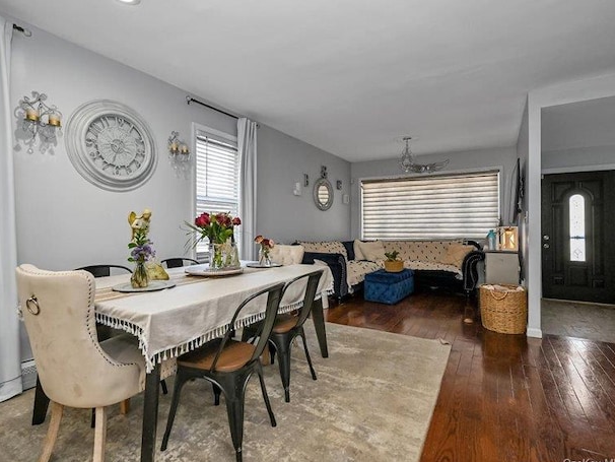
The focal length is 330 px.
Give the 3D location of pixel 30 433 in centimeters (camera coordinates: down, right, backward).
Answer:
(113, -155, -185)

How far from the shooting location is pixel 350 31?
8.00 feet

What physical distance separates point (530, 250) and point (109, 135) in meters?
4.22

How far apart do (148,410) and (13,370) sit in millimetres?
1586

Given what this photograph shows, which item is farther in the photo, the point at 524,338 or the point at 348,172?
the point at 348,172

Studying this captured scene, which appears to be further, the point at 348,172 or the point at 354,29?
the point at 348,172

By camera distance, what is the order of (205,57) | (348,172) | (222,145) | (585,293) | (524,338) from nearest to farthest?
1. (205,57)
2. (524,338)
3. (222,145)
4. (585,293)
5. (348,172)

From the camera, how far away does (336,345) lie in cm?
314

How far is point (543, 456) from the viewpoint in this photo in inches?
64.6

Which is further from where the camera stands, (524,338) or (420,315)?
(420,315)

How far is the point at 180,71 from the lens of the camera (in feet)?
10.2

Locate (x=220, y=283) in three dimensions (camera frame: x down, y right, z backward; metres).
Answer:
(0.33, -0.54, -2.03)

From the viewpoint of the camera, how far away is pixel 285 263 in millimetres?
3259

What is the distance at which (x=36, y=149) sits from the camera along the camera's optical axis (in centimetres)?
245

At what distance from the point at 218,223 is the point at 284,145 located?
3.17 meters

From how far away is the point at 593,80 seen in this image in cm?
321

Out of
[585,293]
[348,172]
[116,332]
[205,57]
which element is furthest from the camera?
[348,172]

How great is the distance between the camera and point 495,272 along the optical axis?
4409 mm

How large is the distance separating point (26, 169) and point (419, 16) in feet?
9.93

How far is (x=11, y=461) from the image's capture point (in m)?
1.62

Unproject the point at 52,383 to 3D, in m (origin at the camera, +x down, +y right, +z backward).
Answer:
(0.67, -1.13, -1.46)

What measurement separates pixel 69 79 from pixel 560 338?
5155 millimetres

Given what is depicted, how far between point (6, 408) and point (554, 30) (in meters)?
4.60
